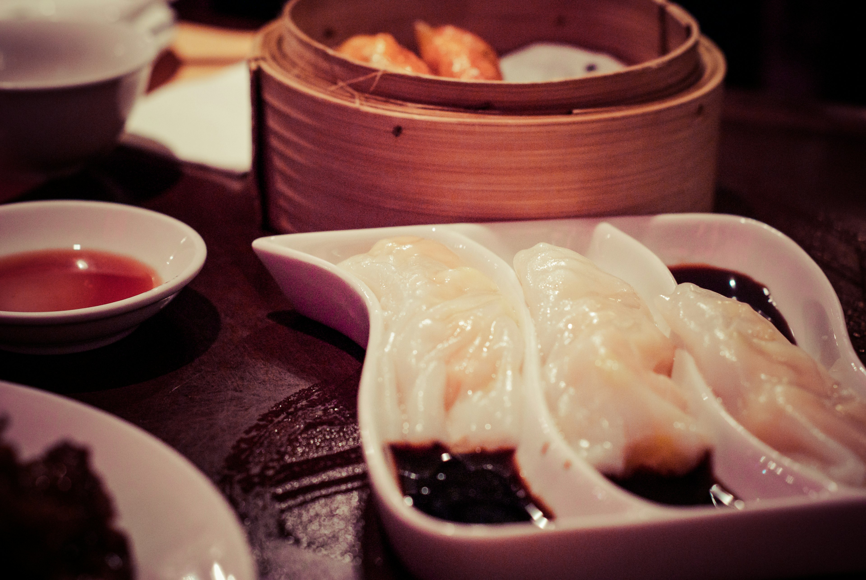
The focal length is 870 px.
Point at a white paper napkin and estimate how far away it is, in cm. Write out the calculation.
Position in the image: (198, 119)
Opposite edges: (127, 125), (250, 116)
Size in the image = √((250 − 127)² + (125 − 116)²) = 123 px
Real size ≈ 5.4 cm
Depth = focal length × real size ÷ size in the image = 870 × 5.4 ÷ 123 = 38.2 cm
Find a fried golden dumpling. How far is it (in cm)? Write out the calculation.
Position in the image: (383, 53)
Opposite edges: (343, 42), (429, 69)
Size in the image = √((429 − 343)² + (69 − 42)²) = 90 px
Real size ≈ 3.2 cm
Depth = focal length × real size ÷ size in the image = 870 × 3.2 ÷ 90 = 30.9 cm
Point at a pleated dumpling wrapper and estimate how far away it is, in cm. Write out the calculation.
Position in the image: (606, 368)
Opposite edges: (537, 245), (672, 475)
Size in the image = √((672 − 537)² + (475 − 245)²) = 267 px
Real size ≈ 6.6 cm
Depth = focal length × real size ÷ size in the image = 870 × 6.6 ÷ 267 = 21.5 cm
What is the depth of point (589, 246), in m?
0.28
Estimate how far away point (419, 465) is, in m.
0.20
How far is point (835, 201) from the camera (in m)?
0.34
